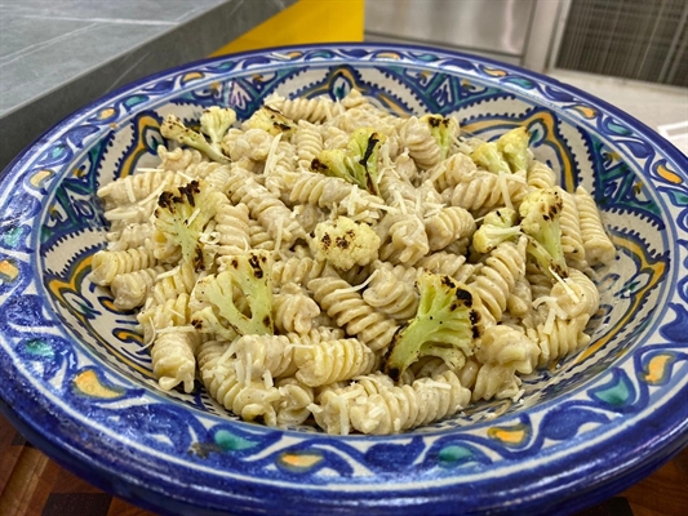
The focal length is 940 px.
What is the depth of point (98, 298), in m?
0.46
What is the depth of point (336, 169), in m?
0.48
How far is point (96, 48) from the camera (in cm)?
60.5
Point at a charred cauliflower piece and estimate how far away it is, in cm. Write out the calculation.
Pixel: (436, 327)
Opposite edges: (395, 379), (466, 287)
Size in pixels = √((466 − 395)² + (379 − 287)²) = 116 px
Physical size ≈ 5.2 cm
Distance = focal length × physical size ÷ size in pixels = 940 × 5.2 ÷ 116 = 42.1 cm
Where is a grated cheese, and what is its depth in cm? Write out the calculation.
Pixel: (273, 155)
Opposite edges: (266, 174), (279, 133)
Size in pixels = √((279 − 266)² + (174 − 133)²) = 43 px
Physical size ≈ 2.3 cm
Distance = focal length × physical size ÷ size in pixels = 940 × 2.3 ÷ 43 = 50.3 cm
